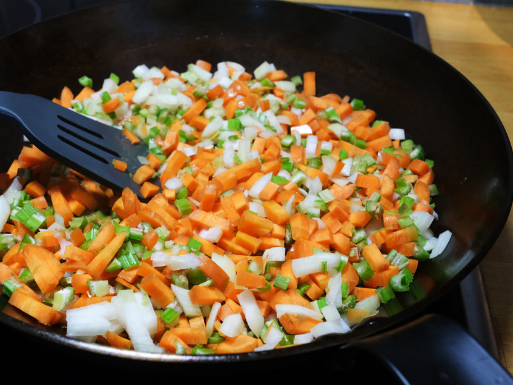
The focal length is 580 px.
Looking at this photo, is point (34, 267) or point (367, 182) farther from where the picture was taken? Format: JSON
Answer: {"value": "point (367, 182)"}
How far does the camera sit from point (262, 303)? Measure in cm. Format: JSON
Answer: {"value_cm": 24.8}
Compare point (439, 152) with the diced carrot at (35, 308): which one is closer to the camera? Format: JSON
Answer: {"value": "diced carrot at (35, 308)"}
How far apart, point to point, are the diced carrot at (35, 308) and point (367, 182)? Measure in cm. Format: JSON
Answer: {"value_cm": 17.0}
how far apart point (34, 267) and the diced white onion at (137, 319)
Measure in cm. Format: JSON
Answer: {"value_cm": 5.3}
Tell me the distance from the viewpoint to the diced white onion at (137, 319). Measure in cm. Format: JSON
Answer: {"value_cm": 23.2}
